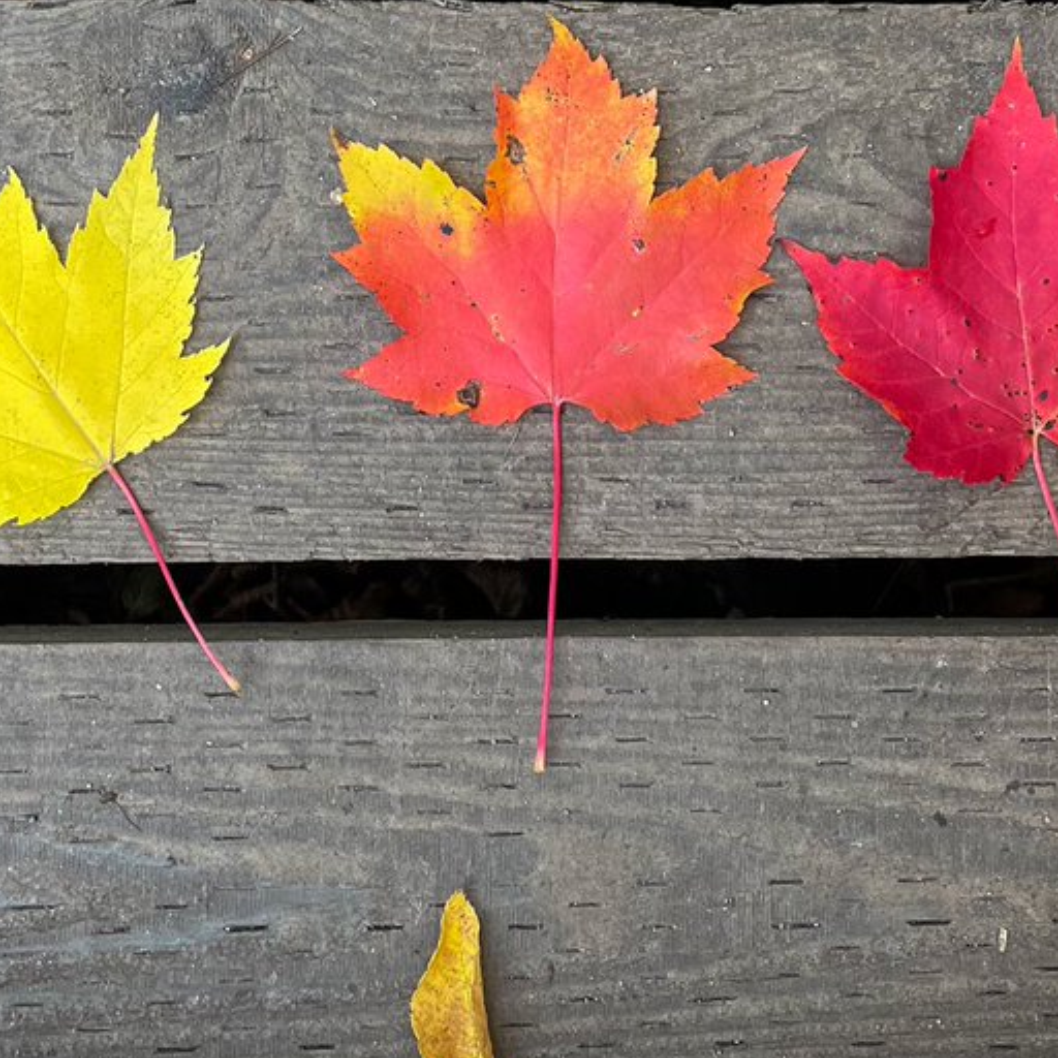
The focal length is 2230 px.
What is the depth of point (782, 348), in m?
0.522
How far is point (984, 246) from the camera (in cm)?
50.5
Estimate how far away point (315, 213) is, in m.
0.521
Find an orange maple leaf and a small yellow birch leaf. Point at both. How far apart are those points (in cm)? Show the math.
Orange maple leaf: pixel (558, 267), depth ≈ 50.3 cm
Small yellow birch leaf: pixel (457, 1019), depth ≈ 51.4 cm
Offset across the image ≈ 17.4 cm
Depth offset = 51.4 - 50.3 = 1.1 cm
Distance = sqrt(offset across the image^2 + depth offset^2) = sqrt(17.4^2 + 1.1^2) = 17.4 cm
